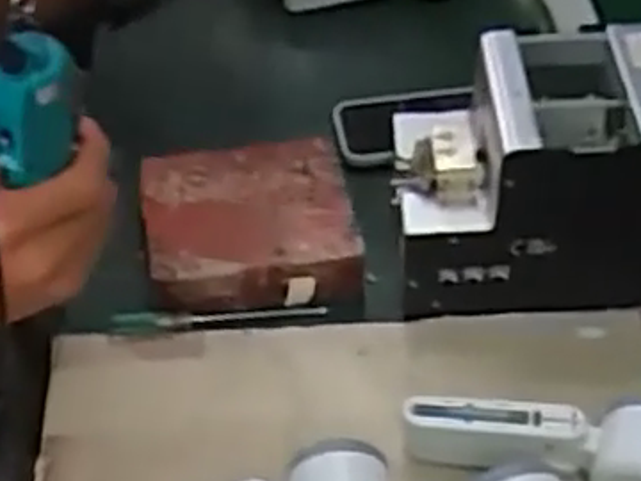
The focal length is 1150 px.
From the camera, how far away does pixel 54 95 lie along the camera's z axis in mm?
513

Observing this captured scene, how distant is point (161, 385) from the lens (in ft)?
2.413

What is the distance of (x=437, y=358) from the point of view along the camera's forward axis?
746 mm

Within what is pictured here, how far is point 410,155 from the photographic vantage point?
2.505 ft

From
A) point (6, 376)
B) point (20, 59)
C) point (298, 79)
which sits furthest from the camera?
point (298, 79)

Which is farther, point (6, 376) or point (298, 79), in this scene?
point (298, 79)

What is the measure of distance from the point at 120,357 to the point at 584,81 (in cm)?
34.6

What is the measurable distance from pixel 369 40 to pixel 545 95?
311 millimetres

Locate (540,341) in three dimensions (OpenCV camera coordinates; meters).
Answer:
(0.141, 0.065, 0.754)

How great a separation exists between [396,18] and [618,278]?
366 millimetres

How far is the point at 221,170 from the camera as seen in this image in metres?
0.817

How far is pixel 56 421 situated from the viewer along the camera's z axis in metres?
0.712

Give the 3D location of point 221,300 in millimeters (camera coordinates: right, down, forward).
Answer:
(-66, 40, 767)

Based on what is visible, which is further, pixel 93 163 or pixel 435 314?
pixel 435 314

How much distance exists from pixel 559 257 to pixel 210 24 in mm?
403

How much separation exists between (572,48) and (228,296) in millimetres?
275

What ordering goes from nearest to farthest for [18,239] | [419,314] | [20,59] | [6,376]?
[20,59] → [18,239] → [419,314] → [6,376]

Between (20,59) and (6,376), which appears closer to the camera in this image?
(20,59)

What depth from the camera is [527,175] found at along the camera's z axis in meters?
0.688

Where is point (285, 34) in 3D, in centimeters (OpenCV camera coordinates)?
(-3.1, -18.1, 101.6)

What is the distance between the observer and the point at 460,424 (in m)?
0.672

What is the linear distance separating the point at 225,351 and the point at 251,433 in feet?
0.225

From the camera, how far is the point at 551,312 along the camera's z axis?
0.769 meters
